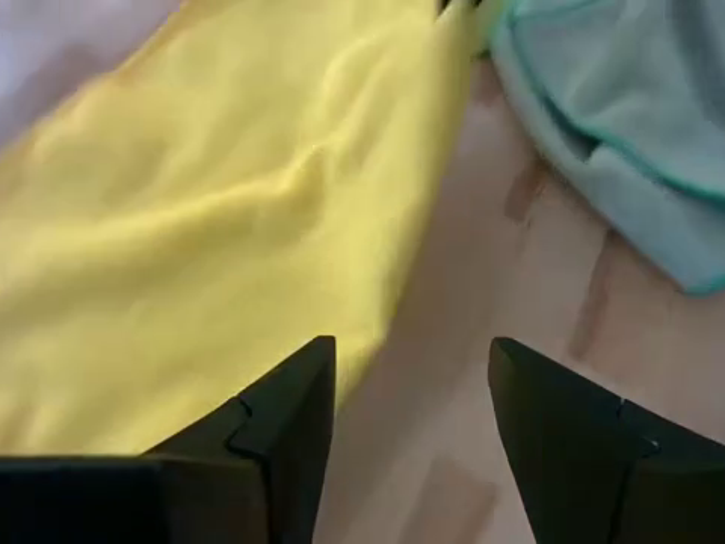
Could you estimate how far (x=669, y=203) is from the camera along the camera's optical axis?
0.814 ft

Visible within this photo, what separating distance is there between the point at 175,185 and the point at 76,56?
0.101m

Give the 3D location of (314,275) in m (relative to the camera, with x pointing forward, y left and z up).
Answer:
(0.220, 0.021, -0.002)

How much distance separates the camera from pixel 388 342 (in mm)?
222

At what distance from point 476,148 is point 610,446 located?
0.233 meters

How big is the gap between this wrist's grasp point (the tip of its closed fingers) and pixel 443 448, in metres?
0.114

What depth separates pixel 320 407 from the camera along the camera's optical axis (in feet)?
0.280

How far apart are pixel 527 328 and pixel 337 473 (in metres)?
0.111

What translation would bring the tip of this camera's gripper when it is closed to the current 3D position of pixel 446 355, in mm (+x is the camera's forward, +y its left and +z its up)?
(114, -25, -18)

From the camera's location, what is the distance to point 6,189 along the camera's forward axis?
22.2cm

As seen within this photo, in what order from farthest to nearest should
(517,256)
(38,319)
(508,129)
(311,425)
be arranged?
(508,129)
(517,256)
(38,319)
(311,425)

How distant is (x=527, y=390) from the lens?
84 millimetres

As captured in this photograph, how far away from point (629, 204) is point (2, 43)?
33.9cm

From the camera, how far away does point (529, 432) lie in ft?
0.276

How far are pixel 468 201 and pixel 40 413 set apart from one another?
214mm

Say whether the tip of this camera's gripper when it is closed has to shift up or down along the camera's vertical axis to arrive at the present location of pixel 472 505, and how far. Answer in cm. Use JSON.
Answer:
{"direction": "down", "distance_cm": 7.6}

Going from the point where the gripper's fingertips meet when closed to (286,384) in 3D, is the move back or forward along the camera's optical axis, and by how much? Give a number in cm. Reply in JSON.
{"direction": "back", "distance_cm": 3.0}

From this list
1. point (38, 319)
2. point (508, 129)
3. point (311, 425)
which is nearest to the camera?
point (311, 425)

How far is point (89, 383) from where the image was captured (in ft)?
0.639

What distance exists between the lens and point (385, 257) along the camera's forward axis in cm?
21.7

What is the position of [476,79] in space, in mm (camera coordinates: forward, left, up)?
(294, -69, 116)

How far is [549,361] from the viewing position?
91 millimetres

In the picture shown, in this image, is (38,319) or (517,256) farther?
(517,256)

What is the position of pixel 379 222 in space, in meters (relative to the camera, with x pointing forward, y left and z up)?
(0.224, -0.008, 0.022)

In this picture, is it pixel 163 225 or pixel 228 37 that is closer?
pixel 163 225

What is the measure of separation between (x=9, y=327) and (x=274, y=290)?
105 mm

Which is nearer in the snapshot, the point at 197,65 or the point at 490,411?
the point at 490,411
